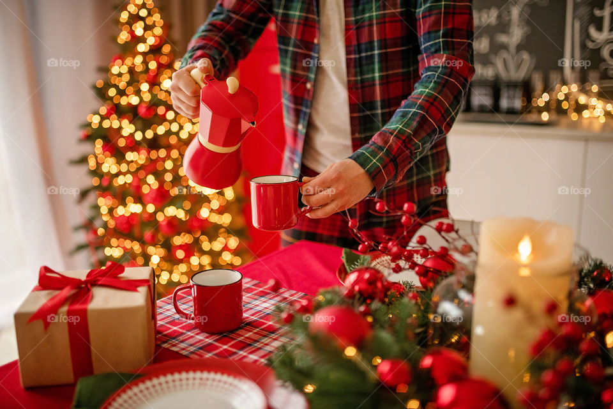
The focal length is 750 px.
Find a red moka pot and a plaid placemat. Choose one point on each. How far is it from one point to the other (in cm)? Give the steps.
Red moka pot: pixel (219, 132), depth ≈ 130.1 cm
Plaid placemat: pixel (228, 342), depth ≈ 118.9 cm
Offset across the image ≈ 34.3 cm
Depth offset = 130.1 − 118.9 = 11.2 cm
Total distance = √(offset across the image² + depth offset²) = √(34.3² + 11.2²) = 36.1 cm
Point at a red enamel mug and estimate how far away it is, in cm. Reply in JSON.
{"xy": [214, 300], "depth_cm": 120.0}
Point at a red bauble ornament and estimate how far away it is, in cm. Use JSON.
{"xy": [340, 325], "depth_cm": 88.6}
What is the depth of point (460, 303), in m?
0.92
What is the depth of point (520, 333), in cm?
85.5
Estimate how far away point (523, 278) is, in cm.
83.4
